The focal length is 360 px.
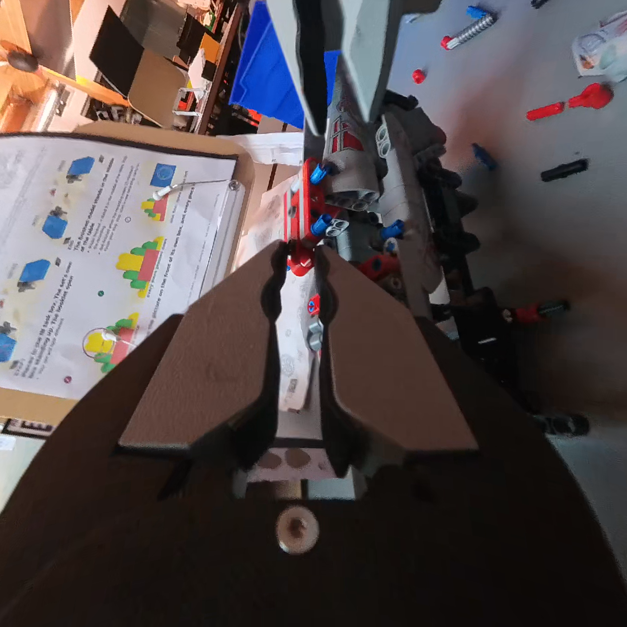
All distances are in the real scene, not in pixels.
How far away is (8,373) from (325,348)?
38.3 centimetres

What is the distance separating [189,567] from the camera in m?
0.05

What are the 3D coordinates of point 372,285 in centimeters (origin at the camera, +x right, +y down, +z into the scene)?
(1.7, -0.9, 10.7)

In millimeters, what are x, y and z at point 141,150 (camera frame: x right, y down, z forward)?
(-205, -195, 399)

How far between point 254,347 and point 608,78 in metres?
0.19

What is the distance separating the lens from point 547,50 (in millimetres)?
175

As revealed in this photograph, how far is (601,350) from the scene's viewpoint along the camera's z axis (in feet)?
0.43

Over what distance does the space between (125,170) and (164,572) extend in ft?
1.46

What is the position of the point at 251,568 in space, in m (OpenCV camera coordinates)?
(-0.008, 0.032, 0.049)

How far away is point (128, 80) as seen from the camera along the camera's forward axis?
157.0 cm

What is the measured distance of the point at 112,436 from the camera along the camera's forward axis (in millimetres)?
67

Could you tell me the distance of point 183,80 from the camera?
1.76 metres

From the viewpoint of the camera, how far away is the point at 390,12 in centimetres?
12.1

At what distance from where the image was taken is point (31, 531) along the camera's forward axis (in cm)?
5.5

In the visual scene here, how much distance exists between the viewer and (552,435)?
0.457 feet

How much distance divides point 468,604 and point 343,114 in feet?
0.54
